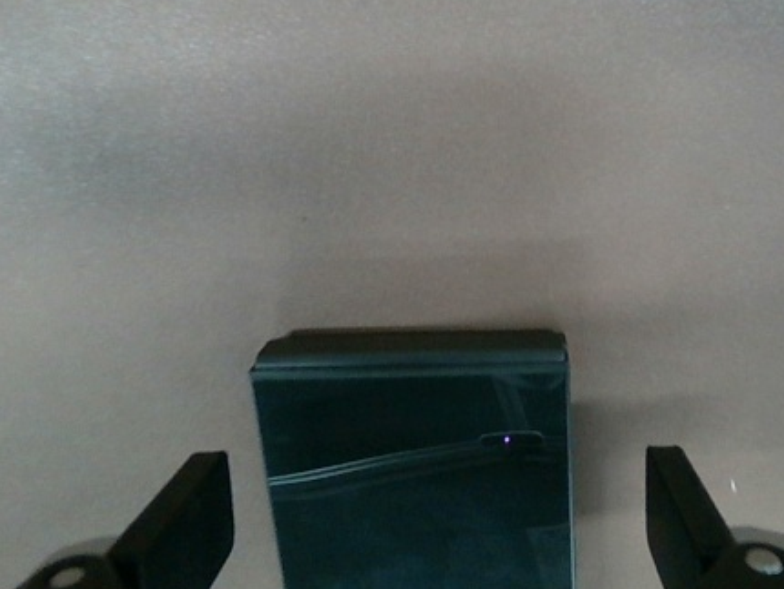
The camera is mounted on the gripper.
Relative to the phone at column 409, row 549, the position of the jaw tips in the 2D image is higher.
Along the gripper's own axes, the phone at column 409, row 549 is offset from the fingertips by 7 mm to the left, 19 mm down and 5 mm back.
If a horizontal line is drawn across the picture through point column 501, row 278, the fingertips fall below it.
